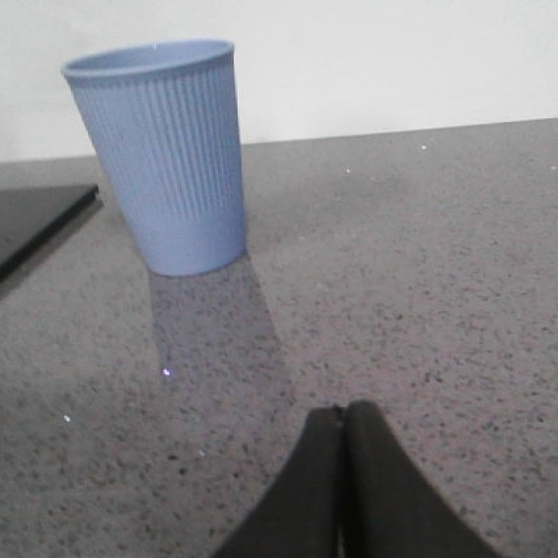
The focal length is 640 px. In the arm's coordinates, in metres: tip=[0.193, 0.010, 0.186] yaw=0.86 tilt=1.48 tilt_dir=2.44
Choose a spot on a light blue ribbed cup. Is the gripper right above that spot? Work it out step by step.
Light blue ribbed cup: pixel (164, 154)
Where the gripper would land: below the image
Offset right in the image ≈ -0.080 m
Offset up in the image ≈ 0.202 m
Image right, in the arm's axes = (cos(yaw), sin(yaw)) = (cos(0.86), sin(0.86)) = (0.652, 0.758)
Image up, in the arm's axes = (-sin(yaw), cos(yaw)) = (-0.758, 0.652)
Move = offset right × image right + offset up × image up = -0.080 × (0.652, 0.758) + 0.202 × (-0.758, 0.652) = (-0.205, 0.071) m
Goal = tip + move = (0.193, 0.010) + (-0.205, 0.071) = (-0.012, 0.081) m
Length of the move = √((-0.205)² + 0.071²) = 0.217 m
Lined up (within 0.02 m)? 0.217 ≥ 0.02, so no
